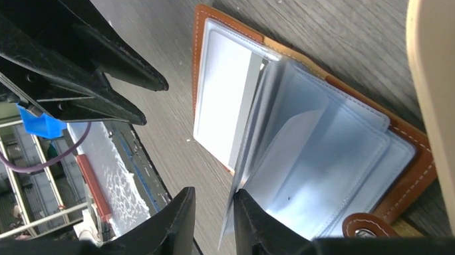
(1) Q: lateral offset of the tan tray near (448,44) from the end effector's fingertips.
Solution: Right 62mm.
